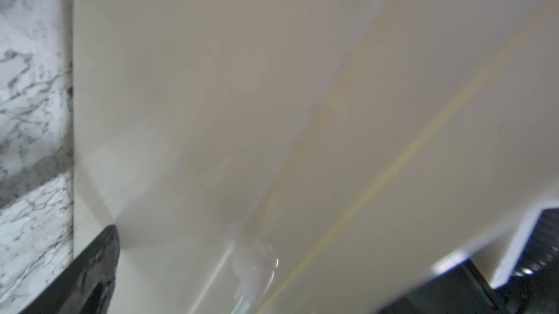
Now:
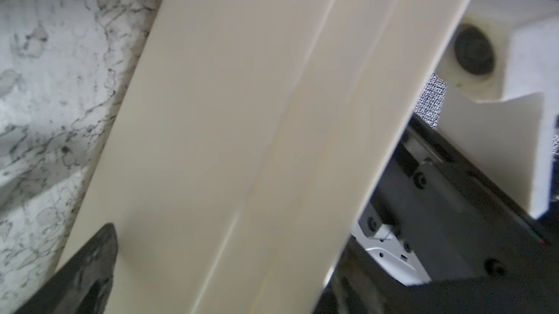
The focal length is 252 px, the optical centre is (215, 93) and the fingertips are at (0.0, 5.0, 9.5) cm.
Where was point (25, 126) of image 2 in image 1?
[28, 56]
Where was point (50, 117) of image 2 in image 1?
[56, 49]
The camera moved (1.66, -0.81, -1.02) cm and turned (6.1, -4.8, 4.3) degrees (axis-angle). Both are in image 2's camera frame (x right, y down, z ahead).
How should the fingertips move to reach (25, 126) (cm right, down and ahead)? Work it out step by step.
In image 1: (28, 56)
Lens distortion: small
With the camera's turn undone = (28, 56) rotated by (-6.1, 4.8, -4.3) degrees = (59, 97)
Shift in x = 59 − 25 = 34 px
Pixels from centre = 59 − 215 = -156 px
Depth = (focal length × move right − pixels from centre × move ahead) ÷ shift = (252 × 1.66 − (-156) × (-1.02)) ÷ 34 = (418.32 − 159.12) ÷ 34 = 259.2 ÷ 34 = 7.6 cm
Right of the camera = (x − centre x) × depth ÷ focal length = (25 − 215) × 7.6 ÷ 252 = -5.7 cm
Down from the camera = (y − centre y) × depth ÷ focal length = (126 − 93) × 7.6 ÷ 252 = 1.0 cm
Offset = (right, down, depth) − fingertips = (-5.7, 1.0, 7.6) − (0.0, 5.0, 9.5) = (-5.7, -4.0, -1.9) cm
Between the fingers? no
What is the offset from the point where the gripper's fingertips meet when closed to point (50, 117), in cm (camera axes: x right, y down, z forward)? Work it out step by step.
In image 1: (56, 49)
Lens distortion: small
With the camera's turn undone = (56, 49) rotated by (-6.1, 4.8, -4.3) degrees = (84, 88)
Shift in x = 84 − 50 = 34 px
Pixels from centre = 84 − 215 = -131 px
Depth = (focal length × move right − pixels from centre × move ahead) ÷ shift = (252 × 1.66 − (-131) × (-1.02)) ÷ 34 = (418.32 − 133.62) ÷ 34 = 284.7 ÷ 34 = 8.4 cm
Right of the camera = (x − centre x) × depth ÷ focal length = (50 − 215) × 8.4 ÷ 252 = -5.5 cm
Down from the camera = (y − centre y) × depth ÷ focal length = (117 − 93) × 8.4 ÷ 252 = 0.8 cm
Offset = (right, down, depth) − fingertips = (-5.5, 0.8, 8.4) − (0.0, 5.0, 9.5) = (-5.5, -4.2, -1.1) cm
Between the fingers? no
